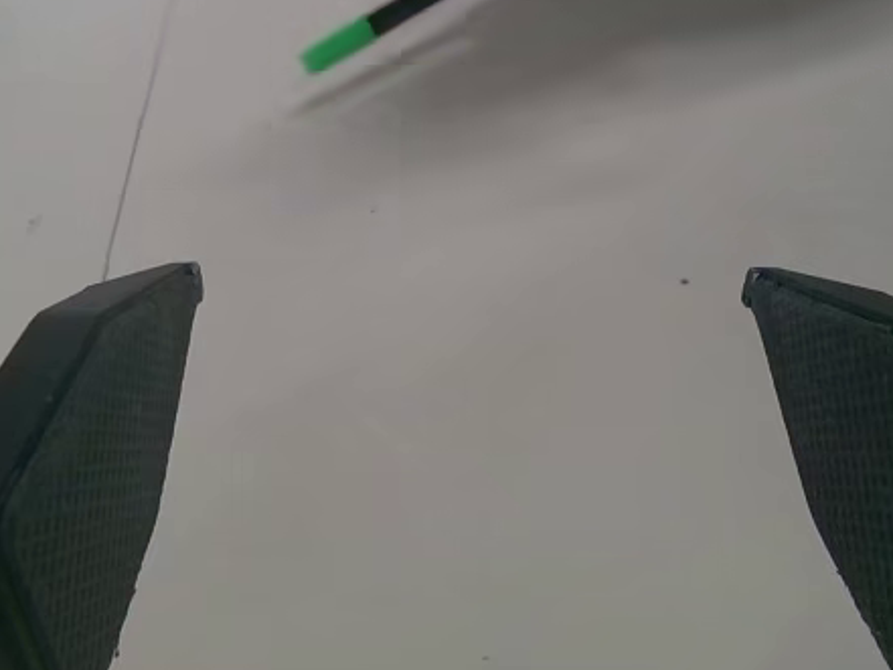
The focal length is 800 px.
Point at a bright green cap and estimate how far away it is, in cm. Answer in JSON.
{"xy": [353, 35], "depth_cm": 33.8}
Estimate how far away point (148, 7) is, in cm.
48.6
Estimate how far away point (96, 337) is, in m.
0.073
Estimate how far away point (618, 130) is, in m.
0.269
